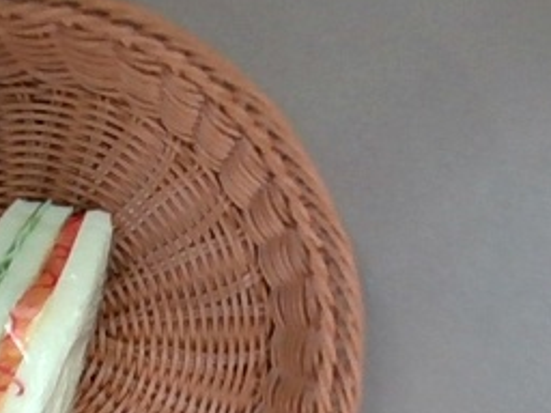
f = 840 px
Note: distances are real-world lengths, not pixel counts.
From the spot at pixel x=289, y=61 to the spot at pixel x=274, y=203 it is 0.08 metres.
Judging by eye, the spot at pixel x=289, y=61 is 0.38 metres from the camera.
The 3D distance between the spot at pixel x=145, y=291 and the spot at pixel x=547, y=302 comes to 0.18 metres.
